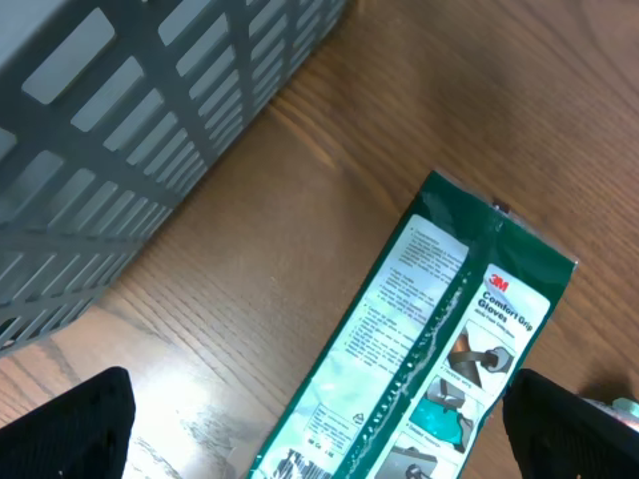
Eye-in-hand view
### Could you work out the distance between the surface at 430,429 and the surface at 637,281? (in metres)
About 0.209 m.

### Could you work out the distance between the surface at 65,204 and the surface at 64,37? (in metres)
About 0.073 m.

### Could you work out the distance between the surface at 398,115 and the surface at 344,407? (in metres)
About 0.231 m.

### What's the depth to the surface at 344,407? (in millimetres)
314 mm from the camera.

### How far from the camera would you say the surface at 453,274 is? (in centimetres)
It's about 33.0 cm away.

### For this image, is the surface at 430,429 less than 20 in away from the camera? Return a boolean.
True

